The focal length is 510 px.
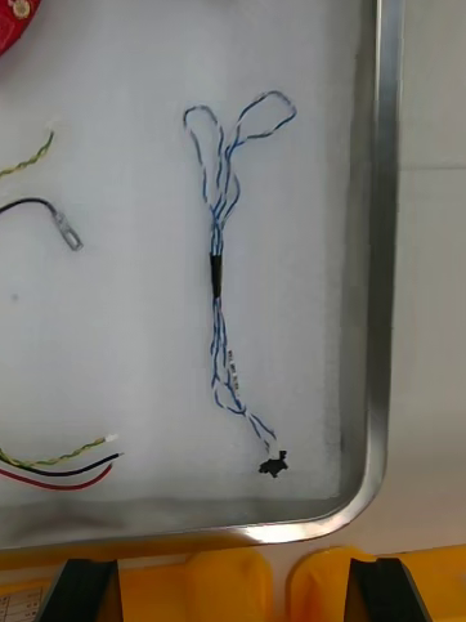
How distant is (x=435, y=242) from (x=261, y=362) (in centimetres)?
10.5

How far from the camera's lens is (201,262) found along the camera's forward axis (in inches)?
9.29

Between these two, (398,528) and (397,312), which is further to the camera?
(398,528)

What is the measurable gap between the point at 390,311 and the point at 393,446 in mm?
90

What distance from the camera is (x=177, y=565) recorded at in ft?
0.88

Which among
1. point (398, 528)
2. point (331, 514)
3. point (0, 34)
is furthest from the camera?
point (398, 528)

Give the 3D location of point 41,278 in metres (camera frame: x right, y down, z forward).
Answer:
(-0.085, -0.014, 0.228)

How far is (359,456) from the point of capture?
240 mm

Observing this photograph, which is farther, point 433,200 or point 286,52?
point 433,200

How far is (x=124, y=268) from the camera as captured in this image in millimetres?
232

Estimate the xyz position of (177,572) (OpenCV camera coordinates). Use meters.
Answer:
(-0.030, 0.138, 0.263)

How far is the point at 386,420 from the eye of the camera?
23.4 centimetres

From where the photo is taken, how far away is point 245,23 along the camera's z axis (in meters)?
0.22

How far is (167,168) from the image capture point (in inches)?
8.89

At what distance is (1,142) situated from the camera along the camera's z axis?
0.21m

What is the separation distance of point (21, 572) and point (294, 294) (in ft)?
0.66

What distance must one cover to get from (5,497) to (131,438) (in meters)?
0.07

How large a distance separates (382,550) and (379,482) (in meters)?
0.08

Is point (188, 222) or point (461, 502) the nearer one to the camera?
point (188, 222)

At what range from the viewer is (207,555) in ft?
0.88

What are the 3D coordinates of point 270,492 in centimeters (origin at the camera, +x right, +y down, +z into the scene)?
(2.0, 9.6, 26.5)

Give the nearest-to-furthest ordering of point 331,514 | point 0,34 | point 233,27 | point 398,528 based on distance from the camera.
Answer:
point 0,34 < point 233,27 < point 331,514 < point 398,528

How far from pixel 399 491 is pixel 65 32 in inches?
10.93
